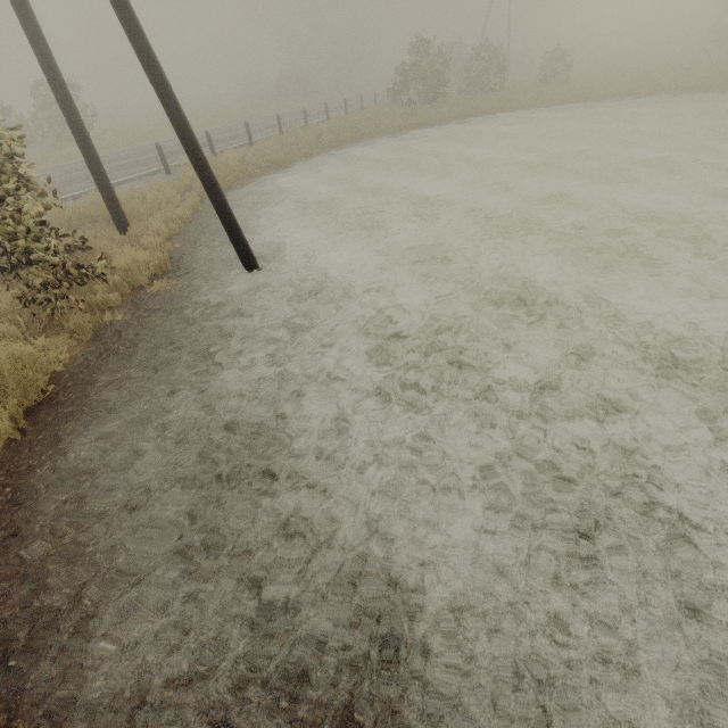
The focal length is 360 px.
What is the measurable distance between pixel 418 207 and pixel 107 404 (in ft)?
27.1

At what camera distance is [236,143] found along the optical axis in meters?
17.6

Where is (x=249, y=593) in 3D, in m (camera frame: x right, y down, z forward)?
(-0.85, 1.69, 2.69)

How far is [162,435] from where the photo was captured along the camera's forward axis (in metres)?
3.93

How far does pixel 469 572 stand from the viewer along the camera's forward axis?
2.72 meters

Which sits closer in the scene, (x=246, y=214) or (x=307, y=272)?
(x=307, y=272)

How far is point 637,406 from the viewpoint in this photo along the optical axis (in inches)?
154

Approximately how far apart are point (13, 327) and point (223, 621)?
17.1 feet

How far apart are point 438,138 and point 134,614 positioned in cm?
1991

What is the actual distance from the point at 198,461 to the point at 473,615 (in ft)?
9.09

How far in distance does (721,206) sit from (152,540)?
12.2m

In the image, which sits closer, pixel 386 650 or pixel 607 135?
pixel 386 650

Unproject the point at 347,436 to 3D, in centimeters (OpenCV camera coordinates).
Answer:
(-17, 75, 379)

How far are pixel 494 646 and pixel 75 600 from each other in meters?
3.02

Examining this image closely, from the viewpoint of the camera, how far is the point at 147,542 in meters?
3.03

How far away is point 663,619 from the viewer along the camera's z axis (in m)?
2.44

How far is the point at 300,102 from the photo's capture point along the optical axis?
1366 inches

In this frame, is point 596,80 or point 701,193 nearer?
point 701,193

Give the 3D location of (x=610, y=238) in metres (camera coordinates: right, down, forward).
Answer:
(4.96, -2.53, 7.32)

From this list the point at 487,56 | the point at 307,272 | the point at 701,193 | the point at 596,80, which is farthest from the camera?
the point at 596,80

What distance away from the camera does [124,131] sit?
25.2 meters

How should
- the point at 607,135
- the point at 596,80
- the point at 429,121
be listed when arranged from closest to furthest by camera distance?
the point at 607,135
the point at 429,121
the point at 596,80

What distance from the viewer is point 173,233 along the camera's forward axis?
8984 mm
